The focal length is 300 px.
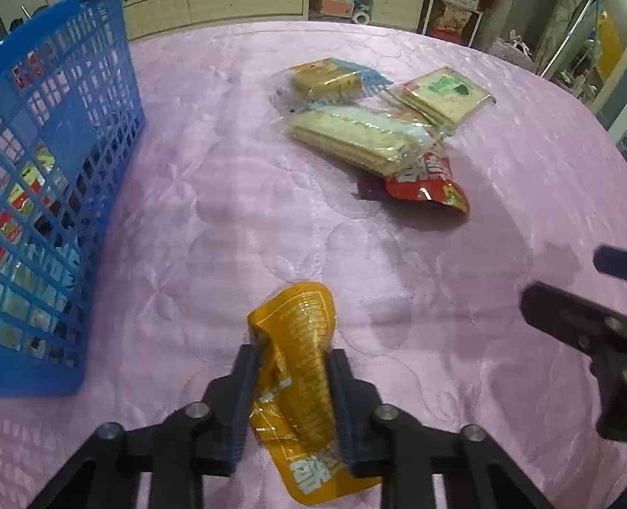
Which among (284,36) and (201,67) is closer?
(201,67)

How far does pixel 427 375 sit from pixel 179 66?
0.34 metres

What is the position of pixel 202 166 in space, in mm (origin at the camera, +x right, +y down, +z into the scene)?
(-69, -57, 173)

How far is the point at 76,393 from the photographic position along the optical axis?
0.10m

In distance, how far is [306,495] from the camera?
3.50 inches

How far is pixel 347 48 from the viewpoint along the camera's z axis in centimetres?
27.3

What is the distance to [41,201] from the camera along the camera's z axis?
79mm

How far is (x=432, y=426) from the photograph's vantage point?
11.1 cm

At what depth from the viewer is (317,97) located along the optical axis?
0.620 ft

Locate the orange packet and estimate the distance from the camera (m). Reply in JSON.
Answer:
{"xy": [301, 389], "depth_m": 0.104}

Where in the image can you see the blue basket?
(20, 185)

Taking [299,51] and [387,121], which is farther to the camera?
[299,51]

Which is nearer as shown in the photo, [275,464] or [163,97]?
[275,464]

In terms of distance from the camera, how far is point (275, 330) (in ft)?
0.38

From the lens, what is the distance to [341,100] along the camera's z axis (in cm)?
19.0

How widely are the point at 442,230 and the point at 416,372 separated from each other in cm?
8.3

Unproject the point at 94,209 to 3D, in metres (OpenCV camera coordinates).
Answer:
(-0.118, -0.027, 0.128)

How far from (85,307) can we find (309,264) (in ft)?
0.39

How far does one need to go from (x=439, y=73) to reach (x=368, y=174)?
0.571ft
